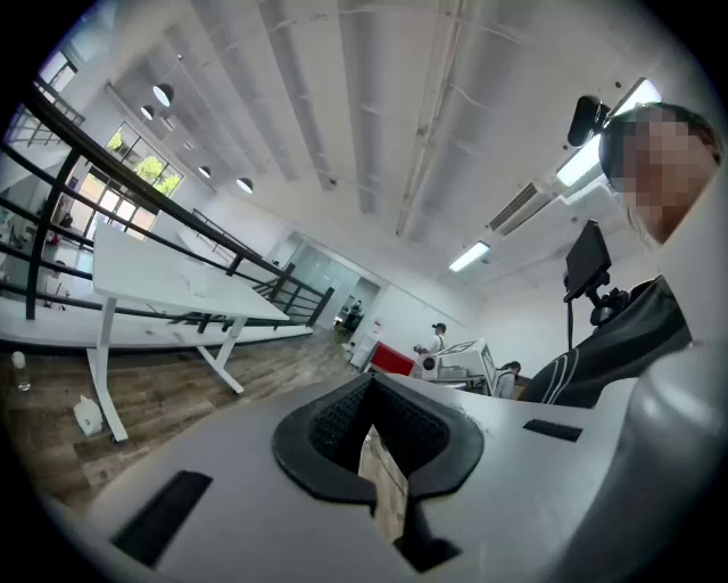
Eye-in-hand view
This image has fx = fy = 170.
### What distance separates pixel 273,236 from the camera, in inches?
It's 198.8 in away.

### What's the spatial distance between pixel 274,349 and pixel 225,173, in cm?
Close to 765.2 cm.

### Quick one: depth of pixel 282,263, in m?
Pixel 282,263 sits about 5.828 m away.

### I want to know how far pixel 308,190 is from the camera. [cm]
Maybe 515.4 cm.

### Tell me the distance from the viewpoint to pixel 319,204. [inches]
Somewhere near 199.0 in.

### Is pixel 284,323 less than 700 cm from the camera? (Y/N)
Y.

